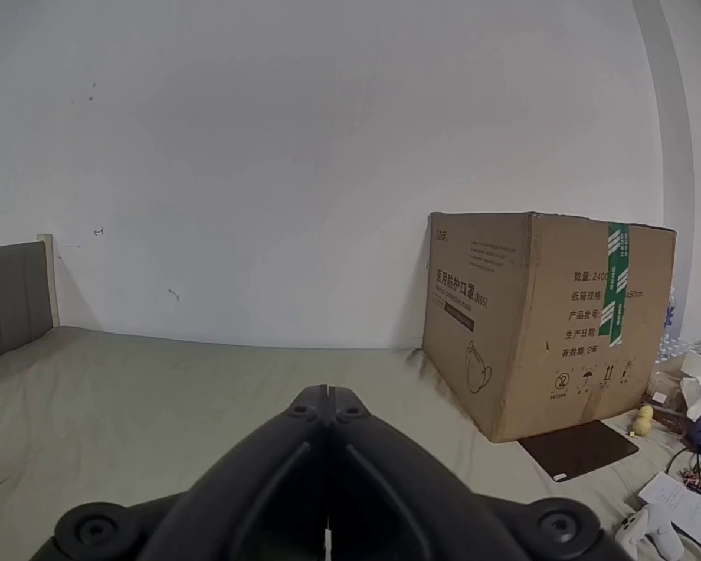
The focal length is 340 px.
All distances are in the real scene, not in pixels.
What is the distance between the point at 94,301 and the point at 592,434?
66.10 inches

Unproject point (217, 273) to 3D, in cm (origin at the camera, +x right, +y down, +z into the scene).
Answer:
(-46.7, -2.1, 112.2)

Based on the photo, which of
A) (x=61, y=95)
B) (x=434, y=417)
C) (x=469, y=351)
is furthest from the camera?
(x=61, y=95)

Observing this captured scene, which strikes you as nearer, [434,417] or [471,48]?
[434,417]

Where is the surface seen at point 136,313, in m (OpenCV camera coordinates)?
(-0.811, 0.141, 1.111)

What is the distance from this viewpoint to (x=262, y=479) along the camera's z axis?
66mm

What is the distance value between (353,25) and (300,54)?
0.768ft

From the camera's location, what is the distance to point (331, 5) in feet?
3.19

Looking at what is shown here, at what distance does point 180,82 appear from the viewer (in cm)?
97.1

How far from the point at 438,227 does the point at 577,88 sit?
986 millimetres

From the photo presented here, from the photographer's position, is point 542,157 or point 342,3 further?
point 542,157

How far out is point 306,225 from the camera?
112.7 centimetres

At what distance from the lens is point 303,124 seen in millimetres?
1058

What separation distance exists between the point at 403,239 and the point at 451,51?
761 mm

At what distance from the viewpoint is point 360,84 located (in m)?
1.05

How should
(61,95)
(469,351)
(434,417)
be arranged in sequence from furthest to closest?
1. (61,95)
2. (469,351)
3. (434,417)

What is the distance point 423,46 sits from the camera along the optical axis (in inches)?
40.92

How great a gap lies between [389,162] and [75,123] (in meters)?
1.27

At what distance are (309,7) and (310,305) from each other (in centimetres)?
112.1

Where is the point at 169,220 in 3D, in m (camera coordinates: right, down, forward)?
(-0.645, -0.205, 1.066)

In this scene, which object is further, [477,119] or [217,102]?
[477,119]

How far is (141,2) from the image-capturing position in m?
0.86

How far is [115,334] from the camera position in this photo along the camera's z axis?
3.517ft
